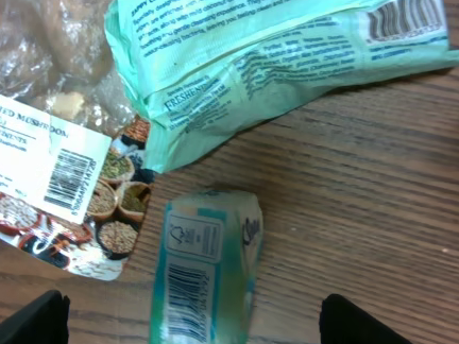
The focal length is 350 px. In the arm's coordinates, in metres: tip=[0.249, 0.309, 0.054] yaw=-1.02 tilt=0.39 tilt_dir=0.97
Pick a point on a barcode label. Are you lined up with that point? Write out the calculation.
Barcode label: pixel (410, 17)
Where the gripper would land: (207, 299)
Offset right in the picture ≈ 0.064 m
Offset up in the picture ≈ 0.091 m
Picture right, in the arm's axes = (cos(yaw), sin(yaw)) = (cos(-1.02), sin(-1.02)) = (0.523, -0.852)
Picture up, in the arm's axes = (-sin(yaw), cos(yaw)) = (0.852, 0.523)
Move = offset right × picture right + offset up × picture up = 0.064 × (0.523, -0.852) + 0.091 × (0.852, 0.523) = (0.111, -0.007) m
New position = tip + move = (0.249, 0.309) + (0.111, -0.007) = (0.360, 0.302) m
Length of the move = √(0.111² + (-0.007)²) = 0.111 m
Lined up (within 0.02 m)? 0.111 ≥ 0.02, so no
